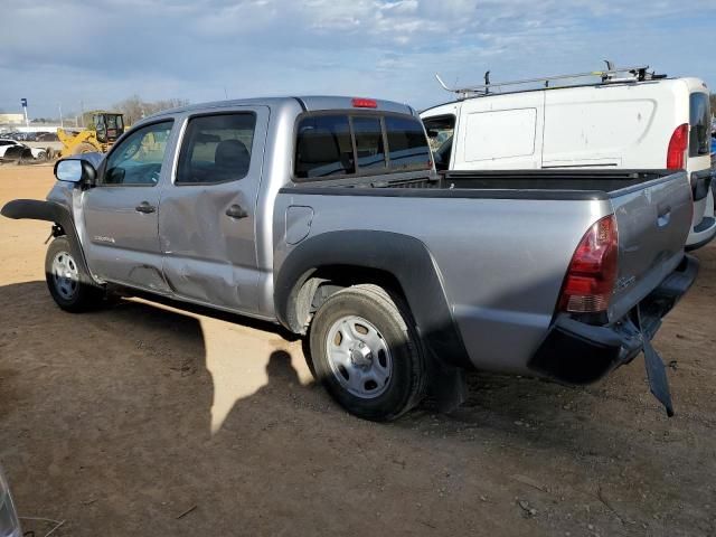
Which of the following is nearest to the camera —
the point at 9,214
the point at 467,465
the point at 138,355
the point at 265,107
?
the point at 467,465

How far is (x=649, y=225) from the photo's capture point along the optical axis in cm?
298

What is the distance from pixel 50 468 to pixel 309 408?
1.44m

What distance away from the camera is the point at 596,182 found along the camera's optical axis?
413 cm

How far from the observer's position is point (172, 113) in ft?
14.2

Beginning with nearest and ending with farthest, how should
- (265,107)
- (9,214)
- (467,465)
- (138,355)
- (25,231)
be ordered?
(467,465)
(265,107)
(138,355)
(9,214)
(25,231)

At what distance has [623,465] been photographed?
3.02 metres

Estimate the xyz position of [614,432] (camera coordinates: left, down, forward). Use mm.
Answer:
(-1442, 921, 3342)

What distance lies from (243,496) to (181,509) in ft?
0.93

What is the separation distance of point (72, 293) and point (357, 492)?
3909 millimetres

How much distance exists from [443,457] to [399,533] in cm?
66

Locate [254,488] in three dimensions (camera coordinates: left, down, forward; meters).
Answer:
(0.51, 1.07, 2.91)

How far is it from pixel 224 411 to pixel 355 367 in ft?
2.89

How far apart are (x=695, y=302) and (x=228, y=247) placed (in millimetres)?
4513

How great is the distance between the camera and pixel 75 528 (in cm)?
264

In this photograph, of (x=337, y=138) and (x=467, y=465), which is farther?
(x=337, y=138)

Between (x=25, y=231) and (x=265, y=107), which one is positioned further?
(x=25, y=231)

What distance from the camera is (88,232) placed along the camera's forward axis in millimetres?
5039

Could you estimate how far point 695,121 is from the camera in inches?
241

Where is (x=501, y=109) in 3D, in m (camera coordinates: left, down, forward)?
(-1.74, -1.93, 7.19)

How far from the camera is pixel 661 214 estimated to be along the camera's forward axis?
3168 mm

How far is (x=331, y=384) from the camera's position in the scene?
3637 millimetres

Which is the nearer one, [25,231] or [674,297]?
[674,297]
